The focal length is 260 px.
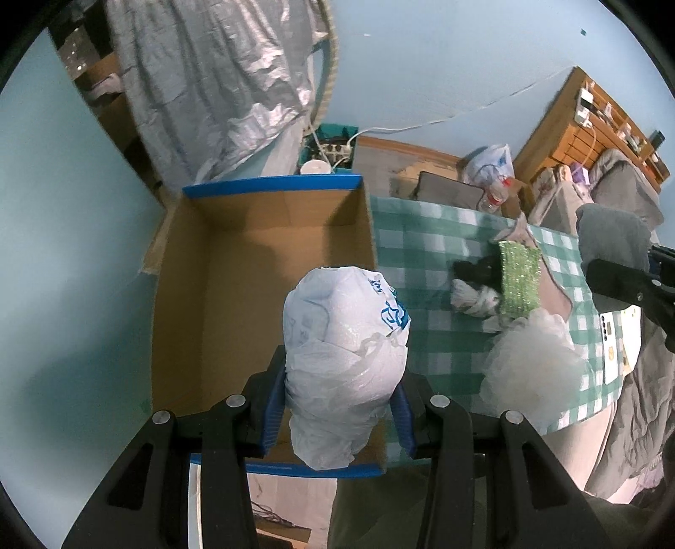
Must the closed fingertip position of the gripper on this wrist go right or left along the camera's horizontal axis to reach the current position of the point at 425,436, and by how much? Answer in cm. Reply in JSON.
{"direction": "right", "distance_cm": 2.7}

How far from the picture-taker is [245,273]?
34.4 cm

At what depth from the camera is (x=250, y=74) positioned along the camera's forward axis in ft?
1.09

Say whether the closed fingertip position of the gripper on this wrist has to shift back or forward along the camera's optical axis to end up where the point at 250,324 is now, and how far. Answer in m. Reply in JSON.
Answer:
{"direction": "forward", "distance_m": 0.192}

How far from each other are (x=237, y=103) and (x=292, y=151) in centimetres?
68.0

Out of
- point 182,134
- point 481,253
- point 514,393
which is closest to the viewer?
point 514,393

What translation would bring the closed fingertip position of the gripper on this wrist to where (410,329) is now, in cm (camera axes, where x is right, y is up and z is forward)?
(9.8, -2.5, 19.7)

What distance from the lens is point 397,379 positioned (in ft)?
0.29

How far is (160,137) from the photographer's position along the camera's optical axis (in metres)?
0.24

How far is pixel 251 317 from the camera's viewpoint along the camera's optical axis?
0.33 meters

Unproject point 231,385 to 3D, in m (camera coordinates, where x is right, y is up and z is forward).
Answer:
(-0.135, -0.131, 0.296)

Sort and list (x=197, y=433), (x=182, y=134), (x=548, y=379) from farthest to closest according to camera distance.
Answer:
(x=182, y=134), (x=548, y=379), (x=197, y=433)

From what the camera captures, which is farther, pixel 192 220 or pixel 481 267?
pixel 481 267

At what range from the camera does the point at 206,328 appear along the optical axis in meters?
0.32

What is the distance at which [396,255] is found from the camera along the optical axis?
36.0 centimetres

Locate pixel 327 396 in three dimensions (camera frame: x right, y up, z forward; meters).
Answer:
(-0.003, -0.038, 0.081)

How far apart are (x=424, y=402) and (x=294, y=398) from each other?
0.153ft

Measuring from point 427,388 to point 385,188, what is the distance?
1295 mm

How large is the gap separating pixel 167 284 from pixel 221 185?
0.425 feet

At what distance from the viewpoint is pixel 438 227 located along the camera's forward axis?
14.80 inches

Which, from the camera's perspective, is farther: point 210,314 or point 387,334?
point 210,314

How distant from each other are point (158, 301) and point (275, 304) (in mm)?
152

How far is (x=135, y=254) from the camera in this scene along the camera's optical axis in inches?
11.25

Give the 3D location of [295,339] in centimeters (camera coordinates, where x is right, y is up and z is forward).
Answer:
(-1.4, -2.0, 8.9)

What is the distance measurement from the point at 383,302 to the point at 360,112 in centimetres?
135.7

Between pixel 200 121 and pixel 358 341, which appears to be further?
pixel 200 121

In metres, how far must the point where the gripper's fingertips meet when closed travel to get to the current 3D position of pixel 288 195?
0.22
